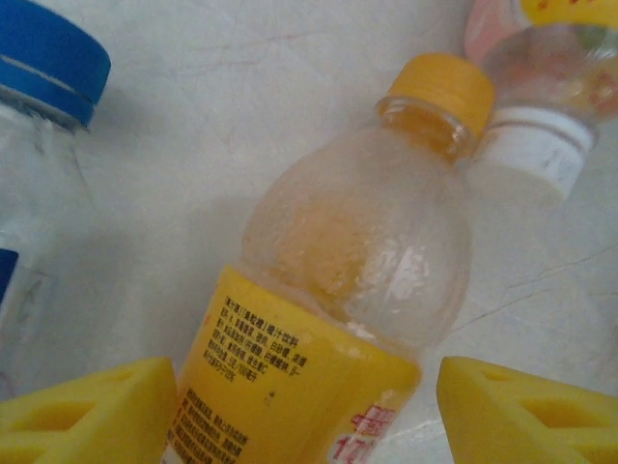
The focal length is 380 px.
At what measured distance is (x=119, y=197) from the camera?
13.0 cm

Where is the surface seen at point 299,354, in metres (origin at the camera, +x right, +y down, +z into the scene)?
(-0.001, 0.026, 0.081)

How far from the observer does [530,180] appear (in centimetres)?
10.7

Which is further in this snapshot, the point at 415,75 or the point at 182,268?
the point at 182,268

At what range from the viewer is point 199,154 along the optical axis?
0.134m

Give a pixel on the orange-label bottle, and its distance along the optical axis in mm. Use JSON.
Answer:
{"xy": [328, 290], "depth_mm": 85}

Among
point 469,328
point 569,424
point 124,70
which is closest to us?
point 569,424

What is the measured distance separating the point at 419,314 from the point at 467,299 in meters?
0.075

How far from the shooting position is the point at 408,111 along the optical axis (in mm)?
103

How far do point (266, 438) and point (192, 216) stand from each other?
0.080m

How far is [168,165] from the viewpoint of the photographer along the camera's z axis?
13.2cm

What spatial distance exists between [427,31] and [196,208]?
4.45 inches

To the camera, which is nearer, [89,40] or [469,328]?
[89,40]

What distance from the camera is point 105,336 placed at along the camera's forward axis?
0.130m

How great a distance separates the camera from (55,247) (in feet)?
0.415

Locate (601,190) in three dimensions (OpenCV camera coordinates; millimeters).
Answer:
(131, -19, 166)

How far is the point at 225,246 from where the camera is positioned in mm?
137
